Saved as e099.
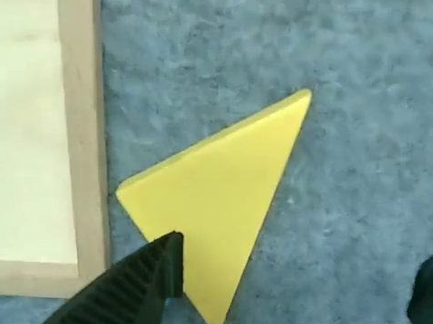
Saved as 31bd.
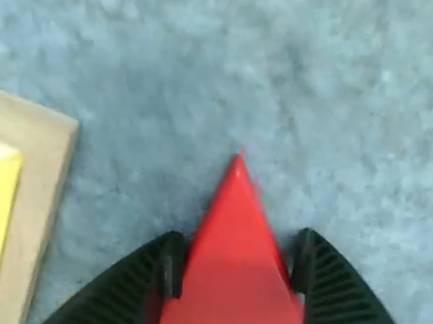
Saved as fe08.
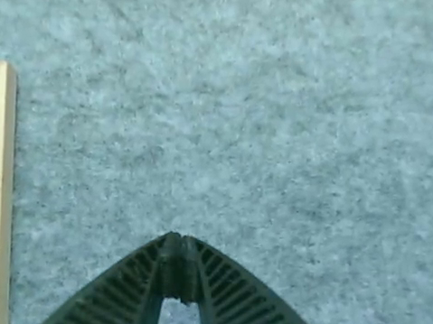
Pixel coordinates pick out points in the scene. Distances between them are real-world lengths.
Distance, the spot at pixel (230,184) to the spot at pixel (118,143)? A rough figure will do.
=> 2 inches
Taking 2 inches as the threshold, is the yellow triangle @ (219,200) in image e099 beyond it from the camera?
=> yes
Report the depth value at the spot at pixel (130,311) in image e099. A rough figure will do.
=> 4 inches
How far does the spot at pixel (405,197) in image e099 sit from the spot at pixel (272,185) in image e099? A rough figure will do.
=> 2 inches
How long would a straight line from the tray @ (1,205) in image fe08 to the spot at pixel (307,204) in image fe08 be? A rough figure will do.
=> 4 inches
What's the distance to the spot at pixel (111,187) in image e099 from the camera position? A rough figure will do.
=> 5 inches
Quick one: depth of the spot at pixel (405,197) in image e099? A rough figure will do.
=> 5 inches
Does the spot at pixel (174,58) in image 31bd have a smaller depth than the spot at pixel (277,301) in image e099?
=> yes
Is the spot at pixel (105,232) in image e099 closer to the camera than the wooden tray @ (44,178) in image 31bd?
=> no
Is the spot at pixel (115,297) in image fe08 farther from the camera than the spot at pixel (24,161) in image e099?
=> no
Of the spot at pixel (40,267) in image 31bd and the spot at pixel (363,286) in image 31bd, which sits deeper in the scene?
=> the spot at pixel (40,267) in image 31bd
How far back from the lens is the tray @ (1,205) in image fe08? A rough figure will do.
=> 6 inches
